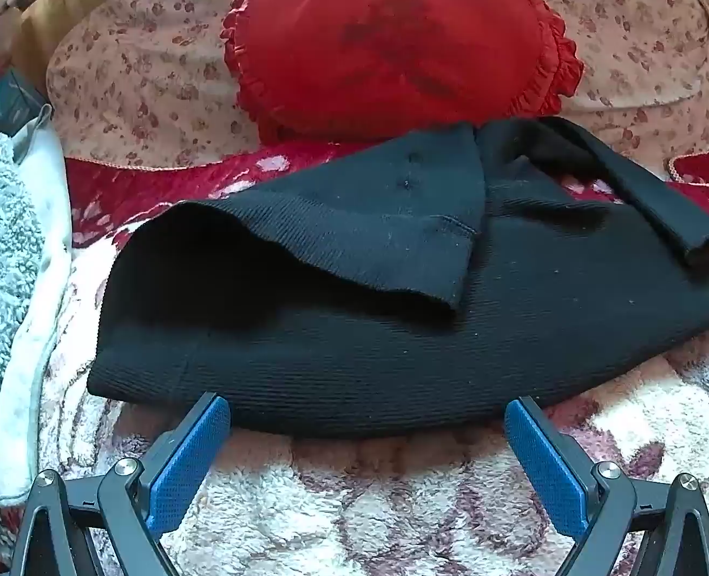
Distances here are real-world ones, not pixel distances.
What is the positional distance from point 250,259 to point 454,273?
0.309 feet

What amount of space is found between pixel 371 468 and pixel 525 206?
0.171 meters

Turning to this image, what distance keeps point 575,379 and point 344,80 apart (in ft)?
1.076

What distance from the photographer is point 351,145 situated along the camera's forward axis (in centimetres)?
30.9

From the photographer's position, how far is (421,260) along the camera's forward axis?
146 millimetres

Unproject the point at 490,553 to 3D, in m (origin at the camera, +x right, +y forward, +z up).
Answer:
(0.049, 0.085, -0.097)

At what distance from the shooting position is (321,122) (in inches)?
12.99

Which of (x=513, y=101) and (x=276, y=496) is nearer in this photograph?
(x=276, y=496)

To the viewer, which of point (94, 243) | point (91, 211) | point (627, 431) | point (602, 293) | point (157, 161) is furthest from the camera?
point (157, 161)

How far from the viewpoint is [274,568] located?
91 millimetres

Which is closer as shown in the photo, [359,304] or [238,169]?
[359,304]

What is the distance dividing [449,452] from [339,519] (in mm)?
49

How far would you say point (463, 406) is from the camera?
0.372 feet

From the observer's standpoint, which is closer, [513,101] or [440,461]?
[440,461]

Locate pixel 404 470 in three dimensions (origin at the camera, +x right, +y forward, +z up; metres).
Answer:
(0.018, 0.110, -0.068)

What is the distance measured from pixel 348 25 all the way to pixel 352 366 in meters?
0.328

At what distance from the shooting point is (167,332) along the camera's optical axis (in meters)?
0.130

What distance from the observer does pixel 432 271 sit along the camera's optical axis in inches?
5.58

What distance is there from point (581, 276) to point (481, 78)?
258 mm

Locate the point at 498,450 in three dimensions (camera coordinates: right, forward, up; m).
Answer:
(0.056, 0.109, -0.062)

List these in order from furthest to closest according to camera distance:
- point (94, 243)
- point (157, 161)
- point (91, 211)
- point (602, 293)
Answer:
point (157, 161) > point (91, 211) > point (94, 243) > point (602, 293)

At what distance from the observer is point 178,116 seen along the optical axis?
0.410 metres

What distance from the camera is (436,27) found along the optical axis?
0.257m
